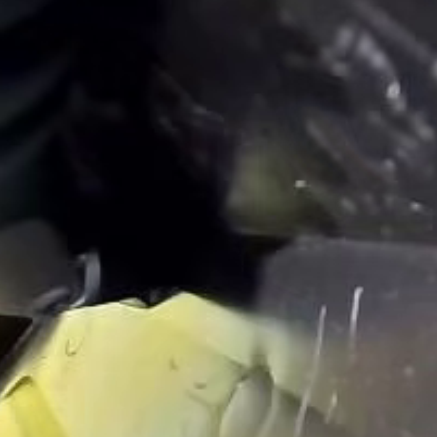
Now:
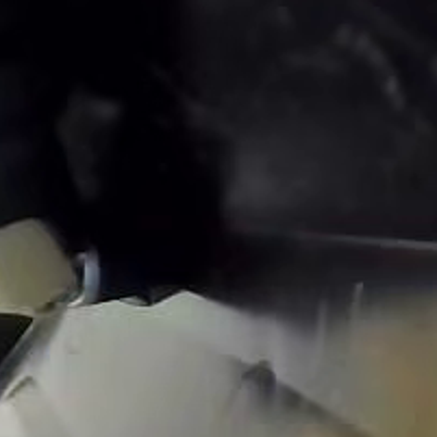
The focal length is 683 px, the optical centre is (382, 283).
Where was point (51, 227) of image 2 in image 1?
on the gripper
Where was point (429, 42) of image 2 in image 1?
on the gripper
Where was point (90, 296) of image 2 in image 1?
on the gripper
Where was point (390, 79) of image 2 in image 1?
on the gripper
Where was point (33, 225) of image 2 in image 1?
on the gripper
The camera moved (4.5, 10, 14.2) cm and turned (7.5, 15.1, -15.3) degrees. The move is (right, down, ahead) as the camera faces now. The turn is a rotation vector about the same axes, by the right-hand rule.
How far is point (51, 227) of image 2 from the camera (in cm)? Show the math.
Same point in image 1: it moves with the camera, so can't triangulate
Estimated depth ~ 8.2 cm
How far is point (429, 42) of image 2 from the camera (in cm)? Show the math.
Same point in image 1: it moves with the camera, so can't triangulate
Estimated depth ~ 7.1 cm
